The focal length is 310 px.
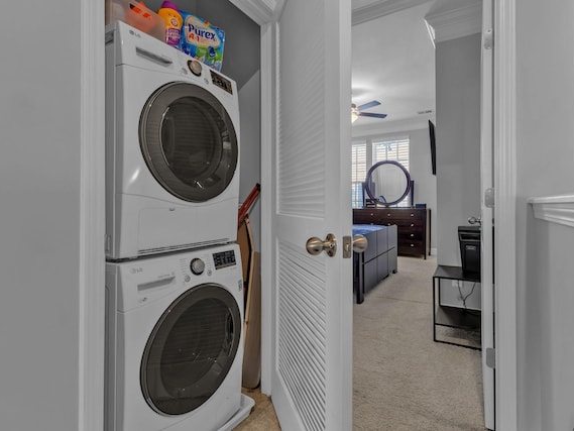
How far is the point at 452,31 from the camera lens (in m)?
2.68

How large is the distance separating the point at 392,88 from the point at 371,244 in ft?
7.81

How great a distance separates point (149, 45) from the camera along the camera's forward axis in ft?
3.72

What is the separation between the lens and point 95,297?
0.89m

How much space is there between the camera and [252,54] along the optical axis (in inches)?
74.1

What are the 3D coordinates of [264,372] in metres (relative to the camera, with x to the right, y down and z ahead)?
(-0.12, 0.86, 1.71)

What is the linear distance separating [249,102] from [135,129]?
98 centimetres

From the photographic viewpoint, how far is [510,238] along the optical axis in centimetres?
101

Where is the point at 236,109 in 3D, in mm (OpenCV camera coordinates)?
(-237, -501, 1478)

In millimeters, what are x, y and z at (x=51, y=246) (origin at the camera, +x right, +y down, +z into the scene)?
(-590, 79, 803)

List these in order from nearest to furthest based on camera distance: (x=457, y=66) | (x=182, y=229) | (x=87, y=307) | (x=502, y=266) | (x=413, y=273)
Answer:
(x=87, y=307)
(x=502, y=266)
(x=182, y=229)
(x=457, y=66)
(x=413, y=273)

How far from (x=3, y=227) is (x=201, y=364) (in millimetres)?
872

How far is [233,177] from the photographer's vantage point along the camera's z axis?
1.45m

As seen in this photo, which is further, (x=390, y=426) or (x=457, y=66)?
(x=457, y=66)

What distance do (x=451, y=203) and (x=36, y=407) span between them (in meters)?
2.92

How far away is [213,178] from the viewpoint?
4.47 ft

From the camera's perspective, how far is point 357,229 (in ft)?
12.3

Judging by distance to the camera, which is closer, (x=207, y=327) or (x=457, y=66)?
(x=207, y=327)

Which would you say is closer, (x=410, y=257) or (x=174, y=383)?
(x=174, y=383)

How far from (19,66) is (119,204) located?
1.45ft

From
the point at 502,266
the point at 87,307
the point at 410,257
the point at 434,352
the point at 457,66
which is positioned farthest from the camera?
the point at 410,257

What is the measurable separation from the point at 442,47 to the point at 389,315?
2463 mm

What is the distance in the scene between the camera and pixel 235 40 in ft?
6.44
